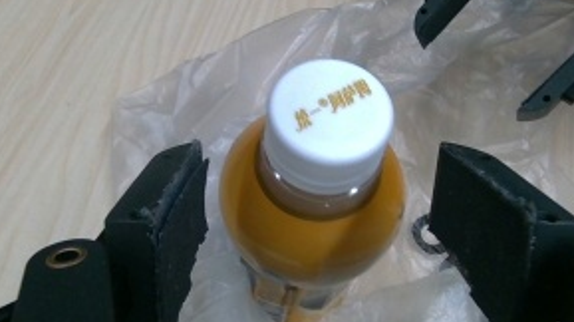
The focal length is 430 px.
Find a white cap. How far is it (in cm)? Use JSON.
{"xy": [330, 106], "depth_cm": 9.8}
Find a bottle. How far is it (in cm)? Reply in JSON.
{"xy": [312, 181], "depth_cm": 10.1}
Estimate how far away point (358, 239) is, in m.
0.119
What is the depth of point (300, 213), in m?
0.113
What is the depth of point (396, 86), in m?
0.306
